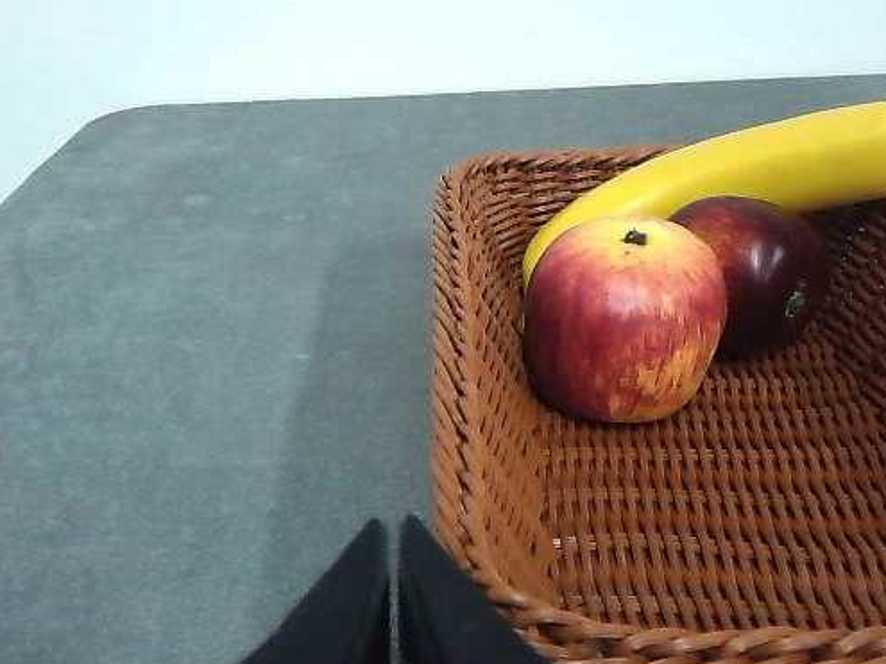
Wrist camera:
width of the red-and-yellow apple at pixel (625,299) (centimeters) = 6.8
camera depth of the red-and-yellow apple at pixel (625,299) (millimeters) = 270
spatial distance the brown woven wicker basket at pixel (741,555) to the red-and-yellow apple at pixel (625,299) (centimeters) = 8.8
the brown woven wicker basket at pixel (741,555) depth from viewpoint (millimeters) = 255
